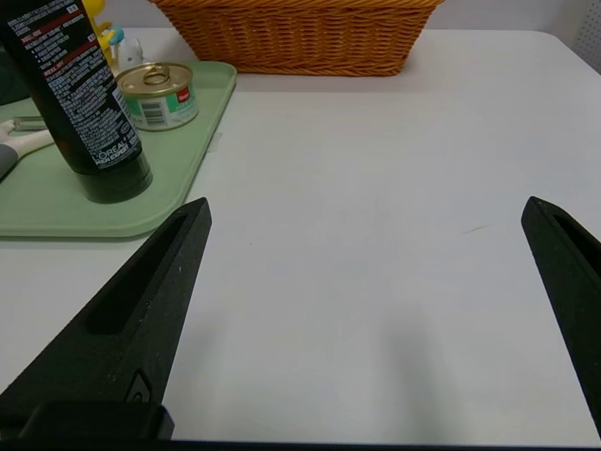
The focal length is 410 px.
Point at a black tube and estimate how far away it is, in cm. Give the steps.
Location: (79, 94)
Edge pixels: (38, 110), (110, 70)
Apparent span = √((110 - 38)² + (110 - 70)²) = 82 px
True span ≈ 4.5 cm
Distance = focal length × true span / apparent span = 410 × 4.5 / 82 = 22.5 cm
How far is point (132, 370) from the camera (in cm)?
7.5
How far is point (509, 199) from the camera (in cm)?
28.9
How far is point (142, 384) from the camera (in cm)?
7.9
